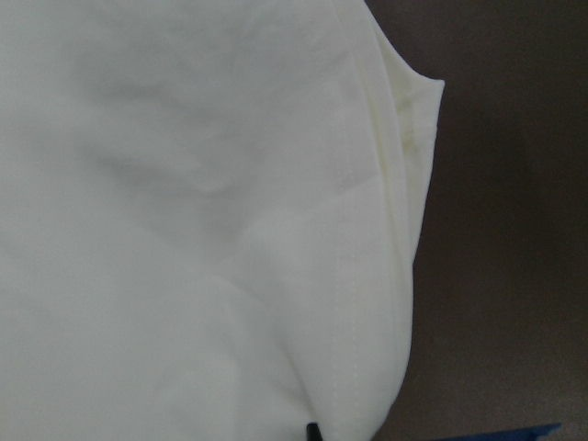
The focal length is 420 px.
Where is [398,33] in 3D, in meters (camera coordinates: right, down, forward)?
(0.051, -0.092, 0.211)

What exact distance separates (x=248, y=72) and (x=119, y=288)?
13.7 centimetres

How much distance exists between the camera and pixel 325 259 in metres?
0.195

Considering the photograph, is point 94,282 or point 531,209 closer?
point 531,209

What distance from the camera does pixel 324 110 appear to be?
0.711ft

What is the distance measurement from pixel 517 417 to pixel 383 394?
0.091 meters

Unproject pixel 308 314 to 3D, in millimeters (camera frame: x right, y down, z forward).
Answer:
(6, 42, 188)

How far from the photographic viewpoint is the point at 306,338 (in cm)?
18.5

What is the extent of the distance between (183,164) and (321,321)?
0.359 feet

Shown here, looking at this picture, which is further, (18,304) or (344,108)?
(18,304)

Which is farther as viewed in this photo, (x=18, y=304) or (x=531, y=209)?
(x=18, y=304)

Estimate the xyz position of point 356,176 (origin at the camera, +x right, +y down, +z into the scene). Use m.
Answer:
(0.030, -0.021, 0.210)

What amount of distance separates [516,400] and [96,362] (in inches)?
8.79

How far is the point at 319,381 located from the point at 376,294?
44mm

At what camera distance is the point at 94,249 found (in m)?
0.236

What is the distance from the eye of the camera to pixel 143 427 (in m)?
0.228

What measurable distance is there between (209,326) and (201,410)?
0.042 m

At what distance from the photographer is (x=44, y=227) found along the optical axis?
0.239 metres

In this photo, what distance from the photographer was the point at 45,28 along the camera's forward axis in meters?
0.237

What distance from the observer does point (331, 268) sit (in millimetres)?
190

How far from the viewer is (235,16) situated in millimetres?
220
